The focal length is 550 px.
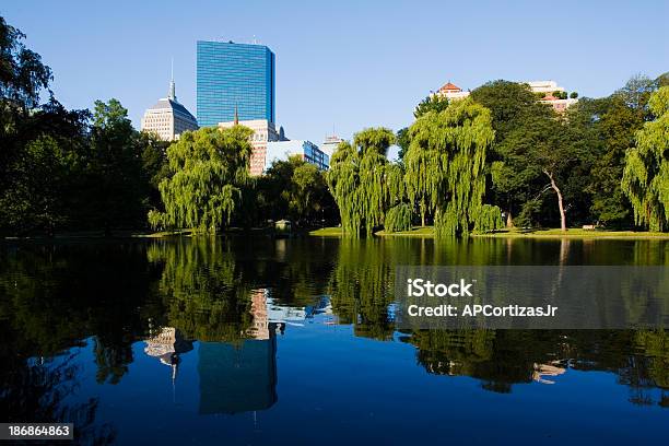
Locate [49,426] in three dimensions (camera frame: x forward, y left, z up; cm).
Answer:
(539, 280, -201)

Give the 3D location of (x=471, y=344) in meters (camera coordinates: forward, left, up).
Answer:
(8.81, -2.21, -1.96)

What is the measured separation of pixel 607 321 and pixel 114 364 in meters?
8.70

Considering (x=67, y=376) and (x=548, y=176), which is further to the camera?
(x=548, y=176)

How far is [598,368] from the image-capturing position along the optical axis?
7.48 m

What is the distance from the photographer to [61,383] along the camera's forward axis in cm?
693

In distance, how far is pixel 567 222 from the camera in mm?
66688

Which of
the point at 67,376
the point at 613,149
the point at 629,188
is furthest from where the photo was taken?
the point at 613,149

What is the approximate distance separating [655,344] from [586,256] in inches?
719

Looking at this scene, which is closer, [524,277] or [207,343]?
[207,343]

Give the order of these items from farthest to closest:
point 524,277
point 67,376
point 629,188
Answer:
point 629,188
point 524,277
point 67,376

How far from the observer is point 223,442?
5234 mm

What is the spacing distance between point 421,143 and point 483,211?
23.9 feet

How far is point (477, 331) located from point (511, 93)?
55.2 metres

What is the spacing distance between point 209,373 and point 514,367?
418 centimetres

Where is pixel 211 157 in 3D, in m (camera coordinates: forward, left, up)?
(56.56, 12.70, 6.72)

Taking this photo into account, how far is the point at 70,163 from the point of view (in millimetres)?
45750

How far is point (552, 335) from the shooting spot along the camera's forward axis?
31.1 feet

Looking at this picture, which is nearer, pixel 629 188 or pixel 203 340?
pixel 203 340

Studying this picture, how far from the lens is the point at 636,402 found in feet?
20.2

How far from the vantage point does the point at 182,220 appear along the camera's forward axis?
5141 cm

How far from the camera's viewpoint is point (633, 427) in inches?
215

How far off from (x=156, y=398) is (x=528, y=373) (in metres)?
4.76
